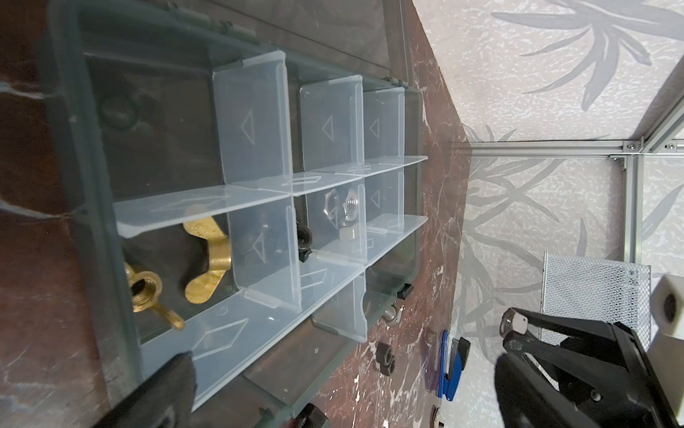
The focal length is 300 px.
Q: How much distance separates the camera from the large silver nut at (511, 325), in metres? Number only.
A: 0.252
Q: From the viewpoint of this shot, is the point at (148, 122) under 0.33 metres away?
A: yes
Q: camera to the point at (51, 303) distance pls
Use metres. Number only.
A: 0.124
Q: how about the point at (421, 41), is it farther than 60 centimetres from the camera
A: no
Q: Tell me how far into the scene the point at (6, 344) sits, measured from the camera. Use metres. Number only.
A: 0.115
